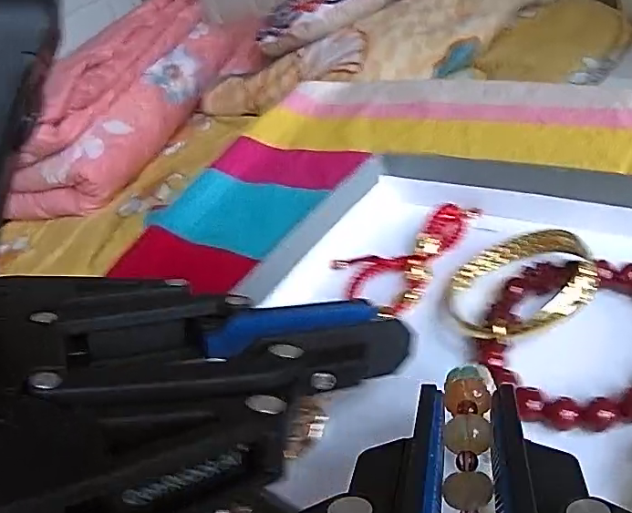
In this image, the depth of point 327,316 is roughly 17.8 cm.
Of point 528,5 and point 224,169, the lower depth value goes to point 224,169.
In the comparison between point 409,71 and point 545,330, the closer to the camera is point 545,330.
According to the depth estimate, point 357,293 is 24.3 cm from the camera.
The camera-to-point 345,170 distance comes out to 35.4 cm.
